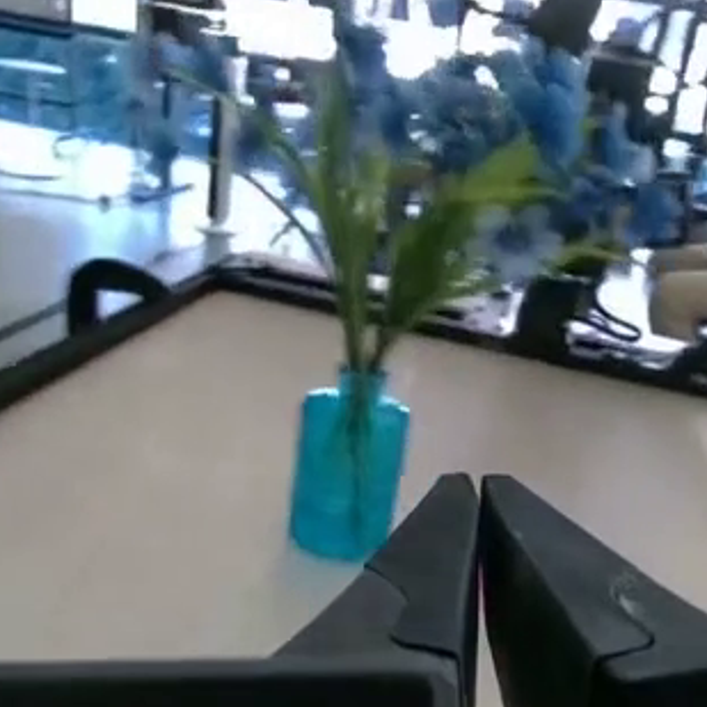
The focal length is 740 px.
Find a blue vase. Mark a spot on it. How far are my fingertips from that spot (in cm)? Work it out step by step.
Where the fingertips would meet: pixel (476, 511), depth ≈ 11.0 cm
Blue vase: pixel (348, 467), depth ≈ 42.0 cm
Forward = object depth - fingertip depth = 42.0 - 11.0 = 31.0 cm
Right of the fingertips ≈ -4.3 cm
Down from the fingertips ≈ 3.0 cm
Total distance = √(forward² + right² + down²) = √(31.0² + (-4.3)² + 3.0²) = 31.4 cm
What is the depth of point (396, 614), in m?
0.07
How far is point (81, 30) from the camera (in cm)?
435.3
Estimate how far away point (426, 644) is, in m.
0.06
